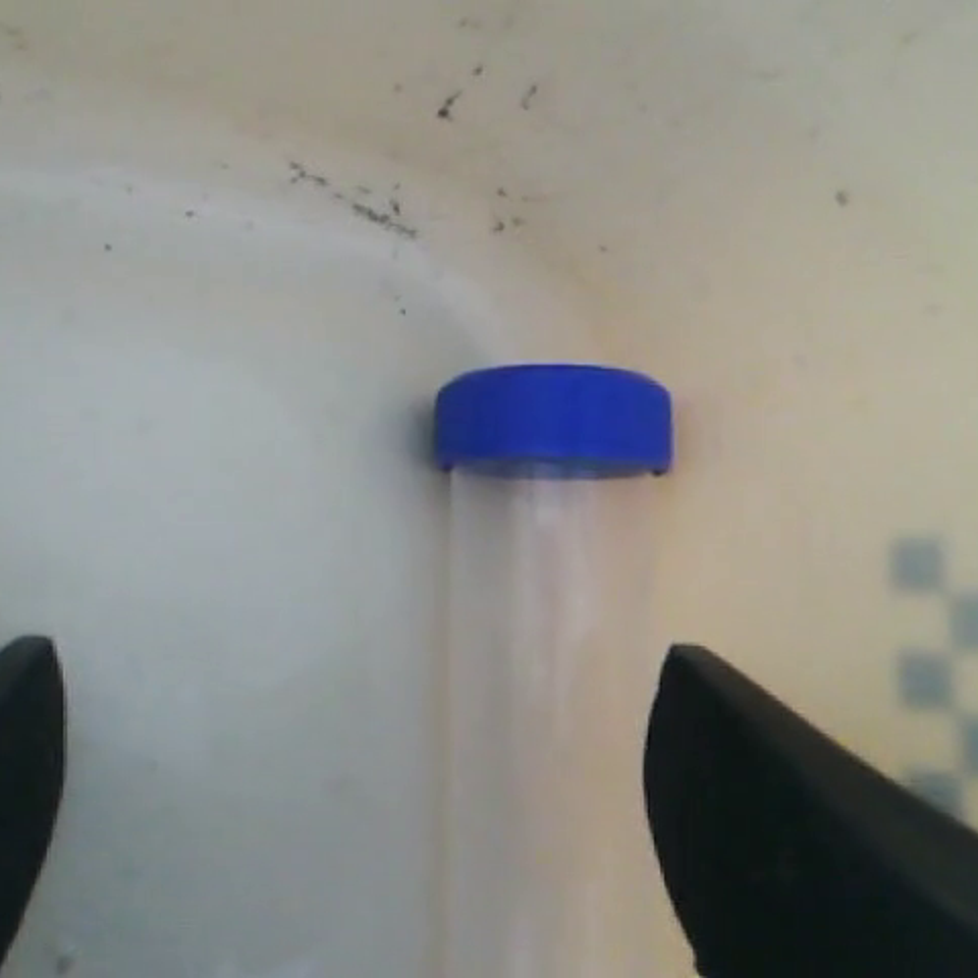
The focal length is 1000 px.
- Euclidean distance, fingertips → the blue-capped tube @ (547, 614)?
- 3.9 cm.
